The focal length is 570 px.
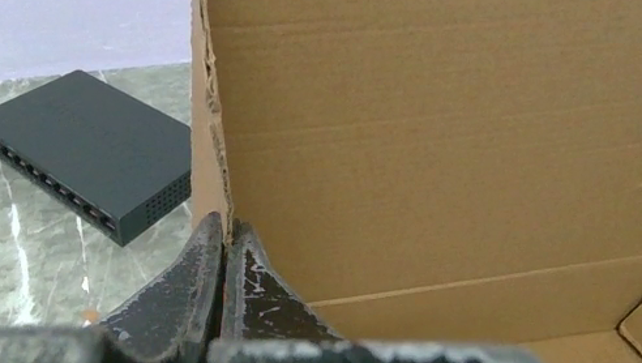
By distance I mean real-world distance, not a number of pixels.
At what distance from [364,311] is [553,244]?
0.301 feet

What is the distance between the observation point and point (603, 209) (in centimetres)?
26.6

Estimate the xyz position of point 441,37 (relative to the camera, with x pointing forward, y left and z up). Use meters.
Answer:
(0.178, -0.037, 0.045)

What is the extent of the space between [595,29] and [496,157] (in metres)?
0.06

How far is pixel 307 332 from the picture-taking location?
0.08m

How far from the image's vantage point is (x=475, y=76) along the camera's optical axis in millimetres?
192

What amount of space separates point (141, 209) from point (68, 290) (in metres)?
0.06

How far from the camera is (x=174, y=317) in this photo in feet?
0.26

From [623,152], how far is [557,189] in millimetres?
30

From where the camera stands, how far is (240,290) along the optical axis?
9.3cm

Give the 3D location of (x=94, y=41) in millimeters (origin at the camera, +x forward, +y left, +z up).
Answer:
(482, 204, 126)

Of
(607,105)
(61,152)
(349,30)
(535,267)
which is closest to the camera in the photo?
(349,30)

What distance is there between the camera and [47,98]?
40.9 cm

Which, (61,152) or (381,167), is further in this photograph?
(61,152)

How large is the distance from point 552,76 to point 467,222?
0.225 ft

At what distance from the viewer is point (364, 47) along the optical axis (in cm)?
17.1

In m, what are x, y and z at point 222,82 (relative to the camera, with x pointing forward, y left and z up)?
(0.162, 0.029, 0.029)

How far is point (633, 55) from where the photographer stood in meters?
0.21

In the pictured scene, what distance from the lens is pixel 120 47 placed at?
49.7cm

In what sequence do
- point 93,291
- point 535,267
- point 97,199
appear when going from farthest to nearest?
point 97,199
point 93,291
point 535,267

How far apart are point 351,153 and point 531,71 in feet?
0.22

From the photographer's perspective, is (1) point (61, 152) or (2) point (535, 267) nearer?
(2) point (535, 267)
